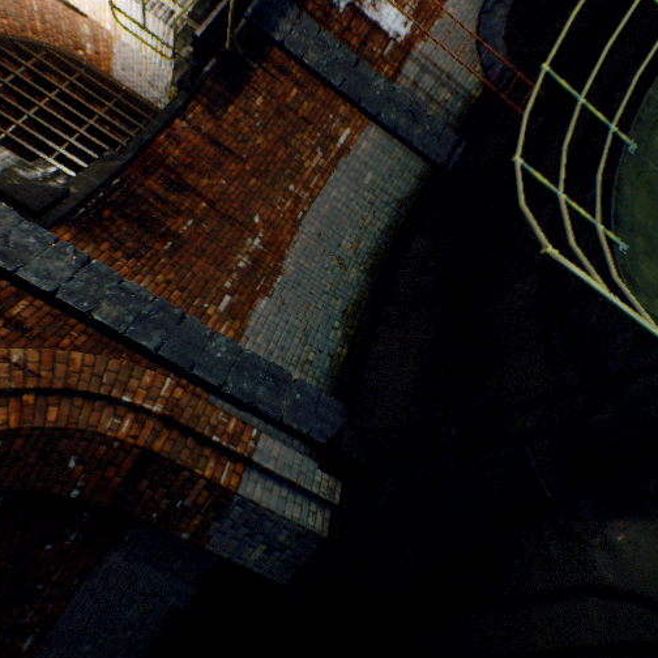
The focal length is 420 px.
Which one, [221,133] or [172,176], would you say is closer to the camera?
[172,176]

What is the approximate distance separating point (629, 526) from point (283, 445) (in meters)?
3.12

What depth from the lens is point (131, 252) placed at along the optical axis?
5127mm

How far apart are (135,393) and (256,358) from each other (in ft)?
4.74

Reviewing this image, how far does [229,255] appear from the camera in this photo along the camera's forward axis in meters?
5.83

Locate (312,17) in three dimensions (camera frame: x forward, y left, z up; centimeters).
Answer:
(678, 28, 532)

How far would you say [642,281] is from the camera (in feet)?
11.9

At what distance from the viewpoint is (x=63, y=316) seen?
429 cm

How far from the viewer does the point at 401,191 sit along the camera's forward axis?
24.1 ft

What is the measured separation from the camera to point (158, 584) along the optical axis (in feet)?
19.1

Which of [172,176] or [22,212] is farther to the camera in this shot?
[172,176]

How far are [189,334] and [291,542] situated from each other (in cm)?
249

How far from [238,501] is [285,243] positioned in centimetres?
367

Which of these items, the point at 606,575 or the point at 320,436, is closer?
the point at 606,575

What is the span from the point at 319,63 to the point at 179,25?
7.49ft

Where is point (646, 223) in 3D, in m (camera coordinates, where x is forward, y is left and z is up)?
(4.14, -3.17, 1.06)

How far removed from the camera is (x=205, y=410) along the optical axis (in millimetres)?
4450

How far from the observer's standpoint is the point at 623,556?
268cm

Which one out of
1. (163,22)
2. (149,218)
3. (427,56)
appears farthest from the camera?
(427,56)

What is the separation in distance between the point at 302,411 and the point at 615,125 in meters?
4.83

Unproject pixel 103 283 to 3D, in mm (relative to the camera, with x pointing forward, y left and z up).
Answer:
(4521, 2464, 504)

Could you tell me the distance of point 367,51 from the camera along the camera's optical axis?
703cm

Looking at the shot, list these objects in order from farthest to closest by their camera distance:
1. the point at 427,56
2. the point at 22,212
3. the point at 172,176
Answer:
the point at 427,56 > the point at 172,176 > the point at 22,212
